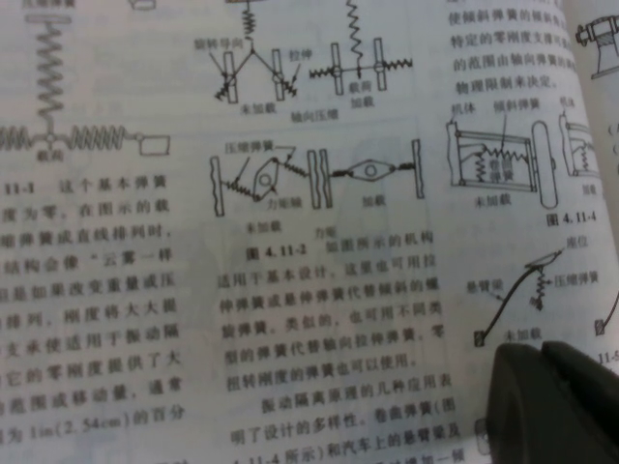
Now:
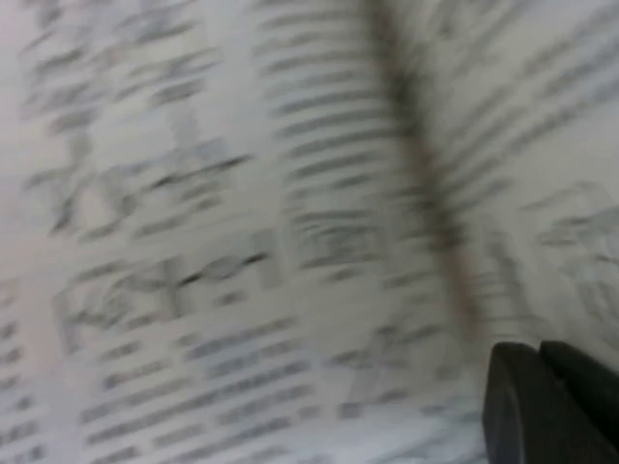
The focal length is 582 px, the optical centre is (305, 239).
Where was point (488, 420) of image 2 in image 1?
on the gripper
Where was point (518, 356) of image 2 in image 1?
on the gripper
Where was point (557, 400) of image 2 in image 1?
on the gripper
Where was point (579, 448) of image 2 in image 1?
on the gripper
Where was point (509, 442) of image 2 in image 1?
on the gripper
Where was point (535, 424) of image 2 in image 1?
on the gripper
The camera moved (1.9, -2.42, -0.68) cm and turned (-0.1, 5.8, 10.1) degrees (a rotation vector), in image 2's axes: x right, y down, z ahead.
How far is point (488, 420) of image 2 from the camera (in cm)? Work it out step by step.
In image 1: it moves with the camera, so can't triangulate
Estimated depth: about 11.2 cm
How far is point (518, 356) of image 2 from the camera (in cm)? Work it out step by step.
In image 1: it moves with the camera, so can't triangulate
Estimated depth: about 10.3 cm
